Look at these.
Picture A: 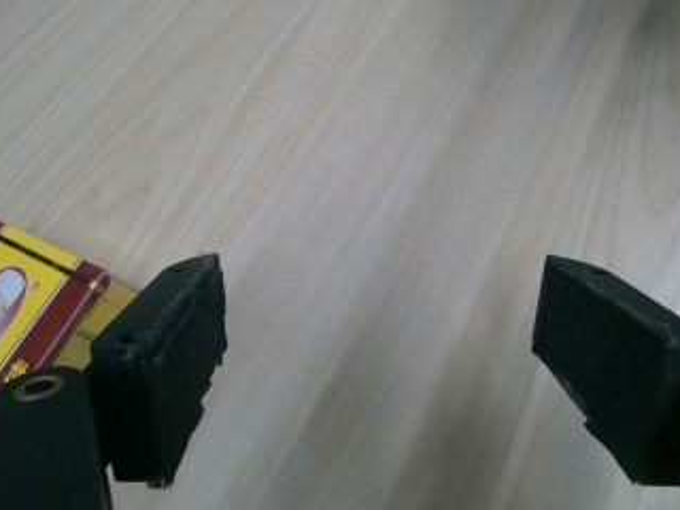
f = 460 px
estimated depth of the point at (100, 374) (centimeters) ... 6.7
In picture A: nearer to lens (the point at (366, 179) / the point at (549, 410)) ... point at (549, 410)
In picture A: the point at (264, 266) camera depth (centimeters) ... 15.7
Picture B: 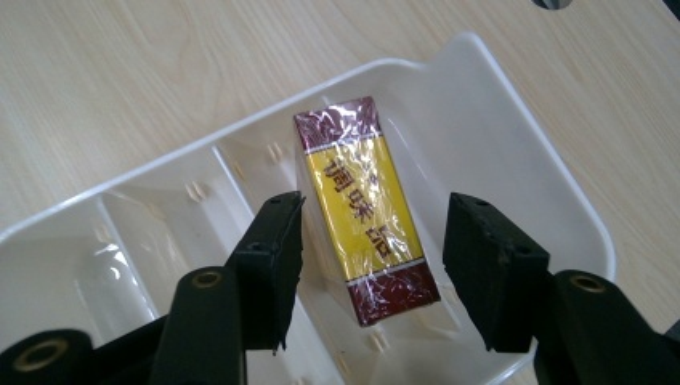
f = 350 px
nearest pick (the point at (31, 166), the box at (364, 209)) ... box at (364, 209)
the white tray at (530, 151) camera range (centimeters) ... 20.1
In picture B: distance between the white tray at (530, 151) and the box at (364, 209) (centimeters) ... 15.3
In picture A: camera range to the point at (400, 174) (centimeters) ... 16.3
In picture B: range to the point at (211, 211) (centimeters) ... 20.3
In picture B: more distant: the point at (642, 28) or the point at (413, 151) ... point at (642, 28)
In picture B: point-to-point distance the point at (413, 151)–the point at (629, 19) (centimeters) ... 21.9
